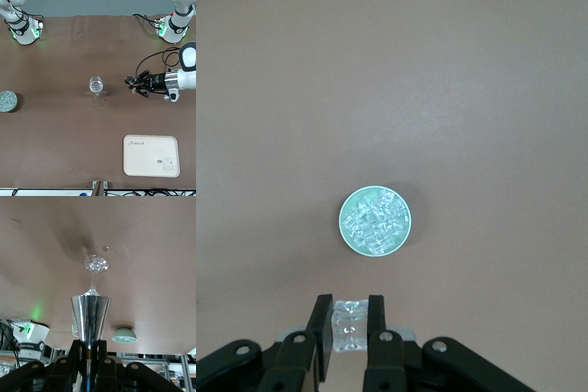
The green bowl seen at (376, 245) to pixel (562, 15), how far? (in m) Digits only. 0.55
how far away is pixel (458, 173) from the camera in this shot
(in m) Digits only. 0.63
What's the camera depth reading for the green bowl seen at (376, 245)? (in m) Digits only. 0.60
Quick sanity check: pixel (433, 151) more than 1 m out from the camera? No
camera to pixel (385, 31) distance pls
(in m) Digits only. 0.59
Depth estimate for pixel (562, 15), please. (in m) Digits only. 0.60
